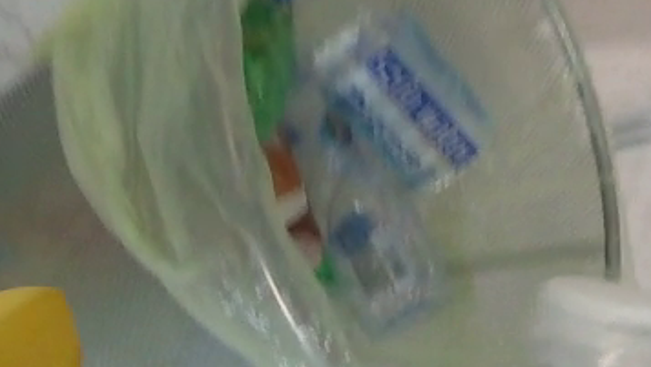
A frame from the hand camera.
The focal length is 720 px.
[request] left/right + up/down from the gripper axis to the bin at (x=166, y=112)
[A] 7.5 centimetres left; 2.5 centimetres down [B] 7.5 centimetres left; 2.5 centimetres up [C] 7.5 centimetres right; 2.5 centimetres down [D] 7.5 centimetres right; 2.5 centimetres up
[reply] [A] 7.5 centimetres left; 2.5 centimetres down
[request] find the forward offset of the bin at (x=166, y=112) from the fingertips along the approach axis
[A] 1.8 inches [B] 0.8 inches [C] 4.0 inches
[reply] [C] 4.0 inches
